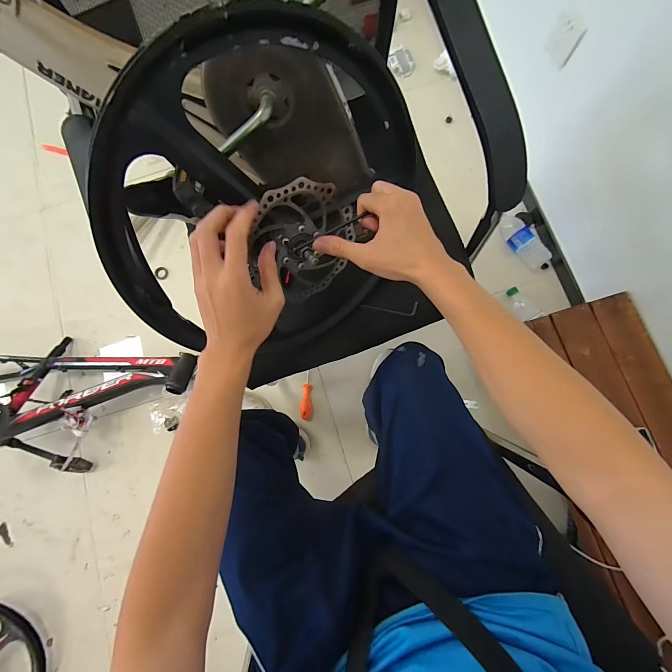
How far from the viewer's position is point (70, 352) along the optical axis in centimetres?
105.7

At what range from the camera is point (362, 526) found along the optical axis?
452 mm

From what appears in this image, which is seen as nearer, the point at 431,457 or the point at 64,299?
the point at 431,457

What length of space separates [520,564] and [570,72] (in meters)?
1.057

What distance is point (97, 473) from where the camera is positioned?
3.224 ft

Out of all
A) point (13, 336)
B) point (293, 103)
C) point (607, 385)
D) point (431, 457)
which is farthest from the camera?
point (13, 336)

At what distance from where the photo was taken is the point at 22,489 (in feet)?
3.377

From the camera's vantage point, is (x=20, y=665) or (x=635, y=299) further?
(x=20, y=665)

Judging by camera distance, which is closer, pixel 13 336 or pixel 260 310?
pixel 260 310

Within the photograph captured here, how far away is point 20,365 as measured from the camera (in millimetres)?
1015

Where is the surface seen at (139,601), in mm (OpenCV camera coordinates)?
(-151, 204, 235)

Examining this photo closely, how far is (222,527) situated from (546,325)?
0.832 metres

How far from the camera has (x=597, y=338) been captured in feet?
2.537

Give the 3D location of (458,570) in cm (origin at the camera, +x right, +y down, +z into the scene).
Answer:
(14.8, 28.4, 38.3)

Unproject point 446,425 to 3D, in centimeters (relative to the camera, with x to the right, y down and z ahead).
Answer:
(15.0, 12.4, 44.0)

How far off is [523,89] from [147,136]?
3.396 ft

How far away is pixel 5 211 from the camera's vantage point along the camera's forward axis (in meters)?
1.283

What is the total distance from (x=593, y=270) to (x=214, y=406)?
1.045 metres

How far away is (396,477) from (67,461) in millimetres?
974

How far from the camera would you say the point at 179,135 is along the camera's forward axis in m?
0.310

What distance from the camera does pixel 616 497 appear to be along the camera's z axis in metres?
0.226

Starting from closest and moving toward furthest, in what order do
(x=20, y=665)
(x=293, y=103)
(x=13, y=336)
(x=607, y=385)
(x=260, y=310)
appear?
1. (x=260, y=310)
2. (x=293, y=103)
3. (x=607, y=385)
4. (x=20, y=665)
5. (x=13, y=336)

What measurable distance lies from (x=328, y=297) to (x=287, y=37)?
1.128 feet
